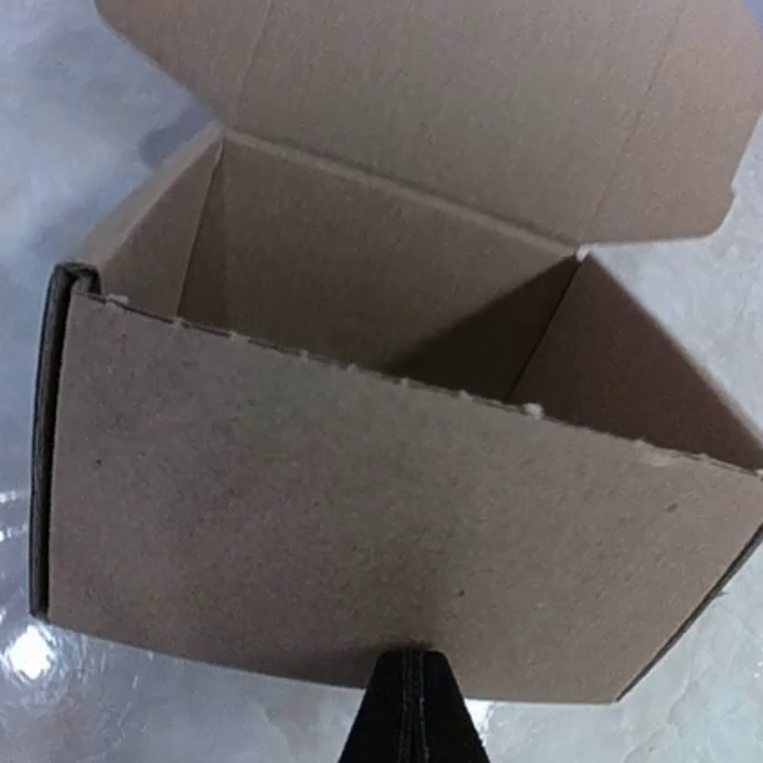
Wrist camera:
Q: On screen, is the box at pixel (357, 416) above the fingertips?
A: Yes.
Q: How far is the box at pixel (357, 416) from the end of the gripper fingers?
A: It's 50 mm.
